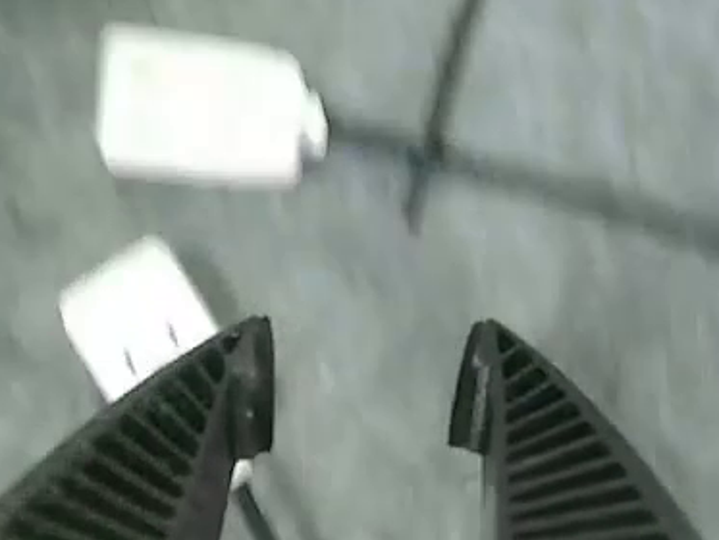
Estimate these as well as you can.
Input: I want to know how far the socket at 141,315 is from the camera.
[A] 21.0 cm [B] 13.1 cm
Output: [A] 21.0 cm
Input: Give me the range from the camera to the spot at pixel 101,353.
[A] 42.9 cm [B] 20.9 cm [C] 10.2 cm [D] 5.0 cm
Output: [B] 20.9 cm
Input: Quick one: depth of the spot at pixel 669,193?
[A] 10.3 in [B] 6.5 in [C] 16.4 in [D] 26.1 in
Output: [A] 10.3 in
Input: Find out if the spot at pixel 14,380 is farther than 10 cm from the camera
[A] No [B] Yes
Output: [B] Yes
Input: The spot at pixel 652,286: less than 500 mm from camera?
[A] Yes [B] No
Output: [A] Yes
